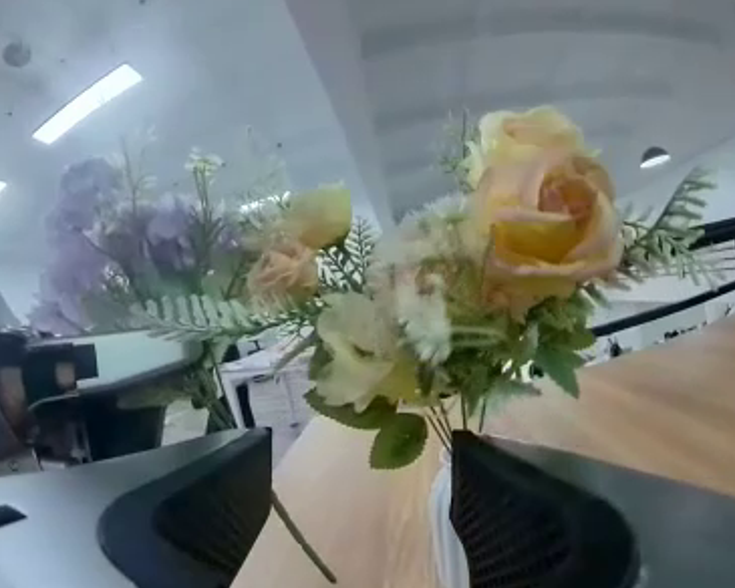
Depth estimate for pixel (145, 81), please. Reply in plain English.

The distance from the camera to pixel (145, 81) is 221.8 centimeters.

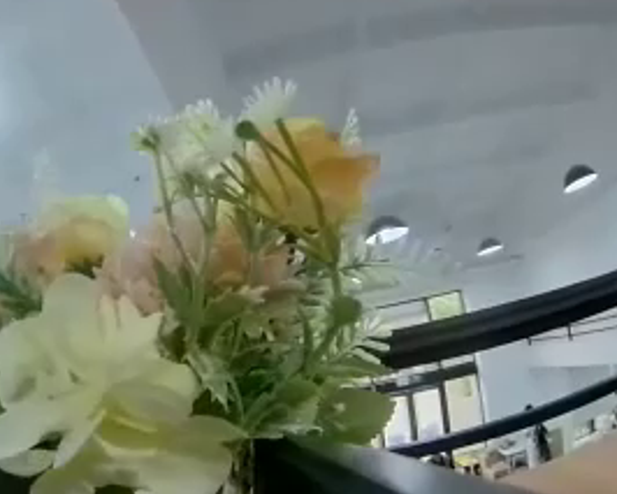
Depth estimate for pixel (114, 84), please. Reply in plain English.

The distance from the camera to pixel (114, 84) is 273.8 centimeters.

